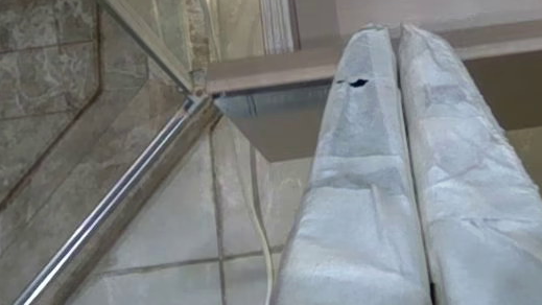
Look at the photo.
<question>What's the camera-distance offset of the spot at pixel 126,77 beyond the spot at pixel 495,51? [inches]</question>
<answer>~18.4 inches</answer>
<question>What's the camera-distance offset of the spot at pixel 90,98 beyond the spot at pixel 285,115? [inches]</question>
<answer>~17.2 inches</answer>
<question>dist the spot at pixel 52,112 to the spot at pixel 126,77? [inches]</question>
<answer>~3.4 inches</answer>
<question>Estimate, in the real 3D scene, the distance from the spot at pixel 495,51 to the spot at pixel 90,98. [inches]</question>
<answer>~21.9 inches</answer>
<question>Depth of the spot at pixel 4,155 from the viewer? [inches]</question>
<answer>~29.8 inches</answer>
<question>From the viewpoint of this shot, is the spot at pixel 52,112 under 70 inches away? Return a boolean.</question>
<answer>true</answer>
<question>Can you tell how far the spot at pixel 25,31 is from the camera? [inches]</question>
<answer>~31.2 inches</answer>
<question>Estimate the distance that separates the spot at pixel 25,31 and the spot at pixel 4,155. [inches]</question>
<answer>~5.7 inches</answer>
